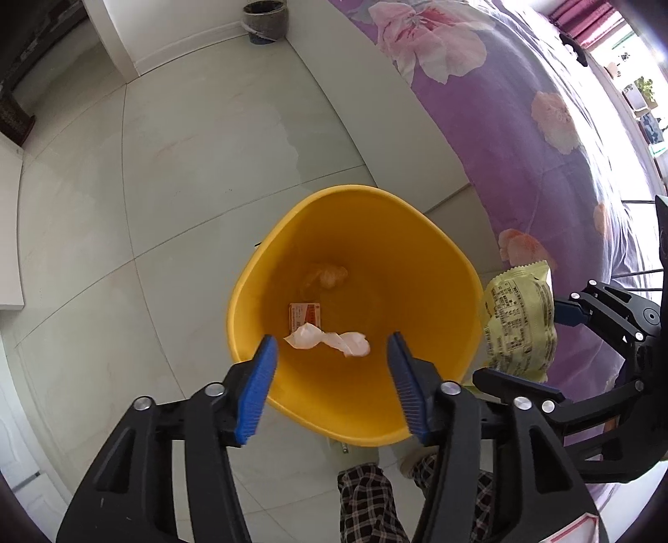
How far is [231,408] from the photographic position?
72mm

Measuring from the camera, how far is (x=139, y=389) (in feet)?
1.57

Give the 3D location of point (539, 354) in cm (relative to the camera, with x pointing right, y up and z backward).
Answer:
(11.8, -4.6, -10.7)

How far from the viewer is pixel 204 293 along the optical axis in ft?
1.78

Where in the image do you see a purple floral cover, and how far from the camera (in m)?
(521, 125), 0.184 m

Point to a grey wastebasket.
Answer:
(264, 21)

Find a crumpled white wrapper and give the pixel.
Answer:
(329,341)

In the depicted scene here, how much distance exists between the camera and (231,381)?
0.275ft

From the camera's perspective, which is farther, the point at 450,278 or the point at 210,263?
the point at 210,263

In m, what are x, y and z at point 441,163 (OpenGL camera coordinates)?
(0.185, 0.192, -0.383)

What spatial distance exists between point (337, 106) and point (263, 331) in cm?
63.6

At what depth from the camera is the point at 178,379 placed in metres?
0.51

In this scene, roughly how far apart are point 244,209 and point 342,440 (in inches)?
21.22

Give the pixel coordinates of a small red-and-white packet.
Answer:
[304, 315]

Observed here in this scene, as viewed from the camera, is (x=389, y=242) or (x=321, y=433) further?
(x=389, y=242)

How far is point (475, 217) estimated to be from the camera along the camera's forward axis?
0.37m

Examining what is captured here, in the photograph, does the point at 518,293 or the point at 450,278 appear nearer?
the point at 518,293

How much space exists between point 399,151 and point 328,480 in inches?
32.67

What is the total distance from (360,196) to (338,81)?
544mm

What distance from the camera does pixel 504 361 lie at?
11.3 cm

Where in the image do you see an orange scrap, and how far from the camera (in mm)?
(328, 275), 405 mm

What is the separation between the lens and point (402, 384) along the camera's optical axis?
0.09 meters

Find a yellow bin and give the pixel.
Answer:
(292, 233)
